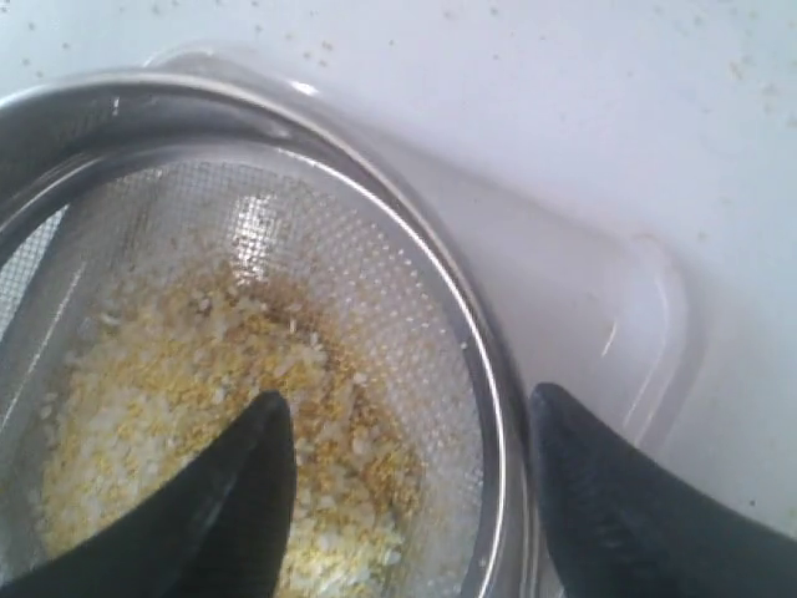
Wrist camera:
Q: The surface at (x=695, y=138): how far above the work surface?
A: 0.0 in
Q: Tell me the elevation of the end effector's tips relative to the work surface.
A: 2.4 in
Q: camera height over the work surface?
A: 7.1 in
